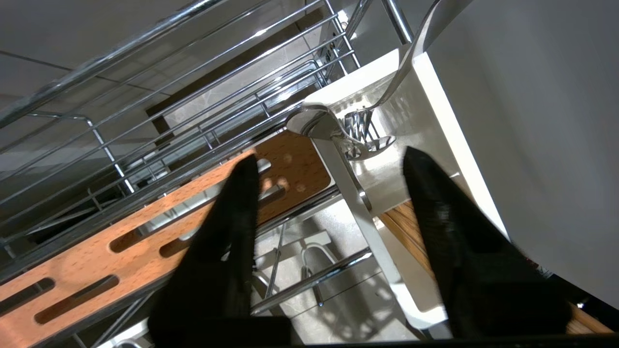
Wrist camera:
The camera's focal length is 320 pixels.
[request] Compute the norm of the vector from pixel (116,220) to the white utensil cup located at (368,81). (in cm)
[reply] 17.0
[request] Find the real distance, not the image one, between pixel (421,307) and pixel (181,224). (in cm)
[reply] 16.8
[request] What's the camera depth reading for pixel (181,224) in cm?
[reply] 19.1
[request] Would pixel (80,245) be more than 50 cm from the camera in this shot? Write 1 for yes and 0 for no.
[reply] 0
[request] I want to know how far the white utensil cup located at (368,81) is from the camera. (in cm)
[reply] 17.6
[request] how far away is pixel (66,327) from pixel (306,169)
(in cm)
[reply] 18.7
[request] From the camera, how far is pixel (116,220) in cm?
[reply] 18.9
